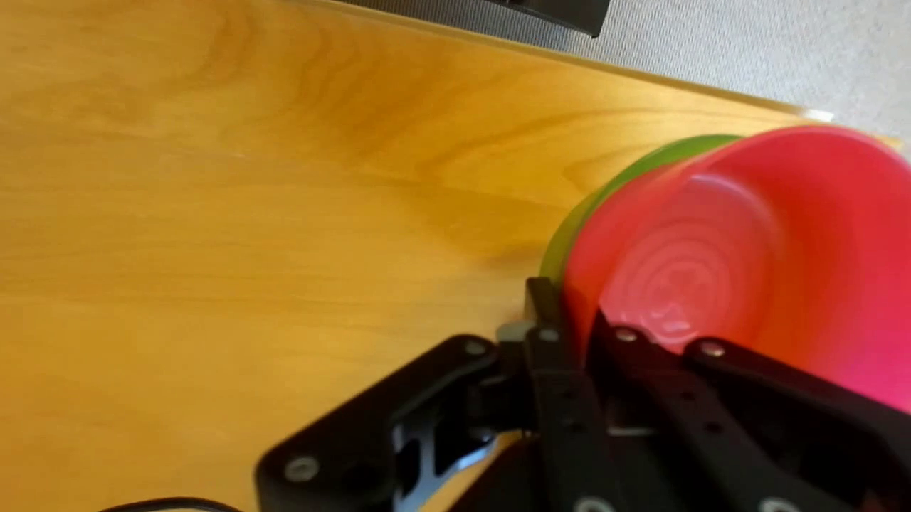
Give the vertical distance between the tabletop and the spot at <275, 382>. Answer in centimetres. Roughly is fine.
Approx. 0 cm
